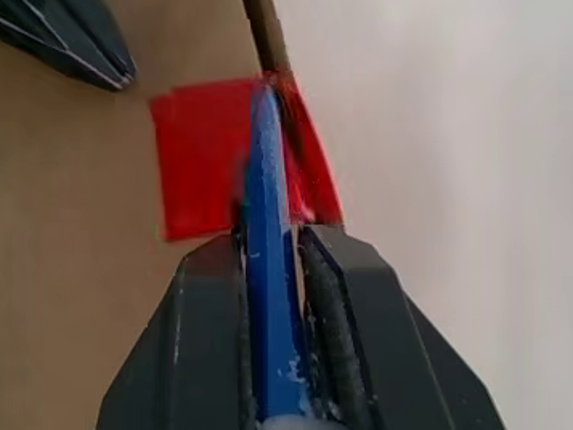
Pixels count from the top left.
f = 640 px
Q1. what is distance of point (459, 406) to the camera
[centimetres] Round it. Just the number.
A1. 6

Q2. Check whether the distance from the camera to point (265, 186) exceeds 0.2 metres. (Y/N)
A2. N.

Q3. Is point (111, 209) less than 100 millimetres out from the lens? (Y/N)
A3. N.

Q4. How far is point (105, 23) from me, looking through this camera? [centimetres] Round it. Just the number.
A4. 17

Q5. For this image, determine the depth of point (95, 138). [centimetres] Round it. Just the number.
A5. 17

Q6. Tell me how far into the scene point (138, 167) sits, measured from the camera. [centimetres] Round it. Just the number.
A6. 17

